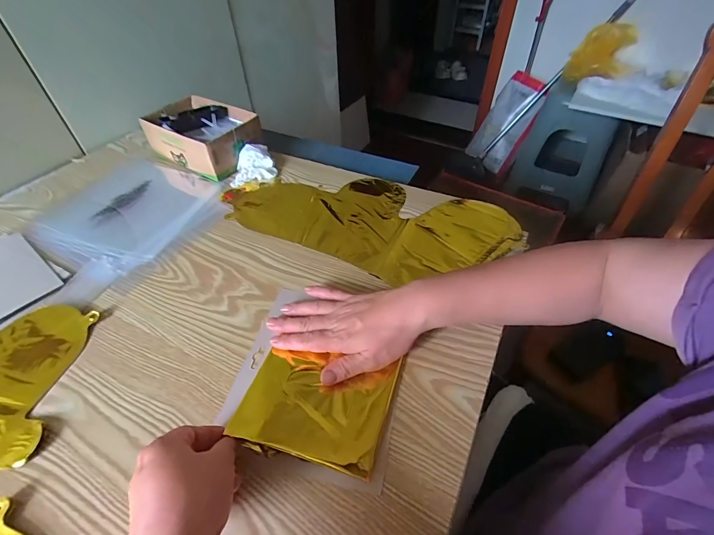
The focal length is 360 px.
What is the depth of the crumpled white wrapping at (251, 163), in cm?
60.8
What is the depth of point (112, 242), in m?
0.550
